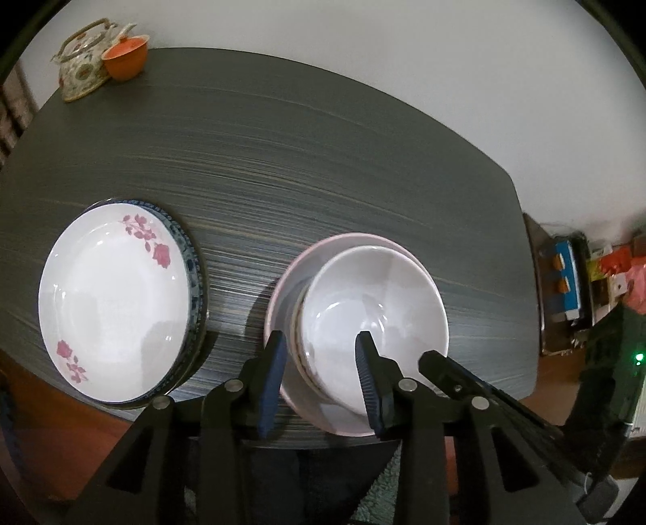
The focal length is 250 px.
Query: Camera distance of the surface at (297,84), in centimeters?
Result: Roughly 31.7cm.
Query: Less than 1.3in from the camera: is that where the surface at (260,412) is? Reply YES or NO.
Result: NO.
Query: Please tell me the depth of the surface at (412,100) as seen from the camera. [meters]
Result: Roughly 0.392m.
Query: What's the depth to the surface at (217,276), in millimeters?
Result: Roughly 224mm.
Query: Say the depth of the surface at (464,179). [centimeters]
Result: Roughly 40.4cm.
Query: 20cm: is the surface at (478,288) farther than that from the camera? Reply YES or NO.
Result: YES.
